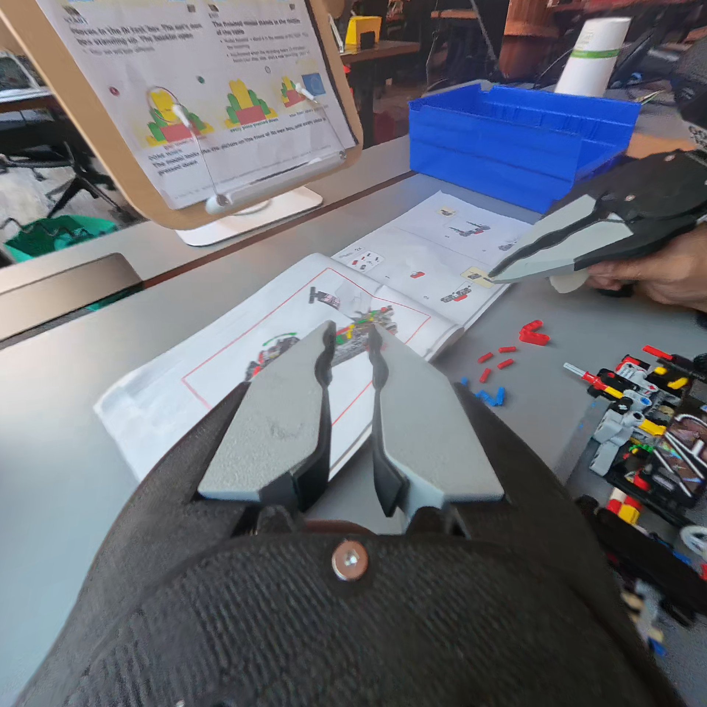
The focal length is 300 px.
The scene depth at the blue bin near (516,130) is 15.8 inches.
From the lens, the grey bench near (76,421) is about 9.4 inches away.
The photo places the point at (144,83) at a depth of 11.2 inches.
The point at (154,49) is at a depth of 11.2 inches.
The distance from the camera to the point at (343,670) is 1.5 inches.
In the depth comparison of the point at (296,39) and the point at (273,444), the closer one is the point at (273,444).
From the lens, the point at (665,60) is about 22.6 inches away.
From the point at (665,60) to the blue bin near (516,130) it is 19.6 inches.
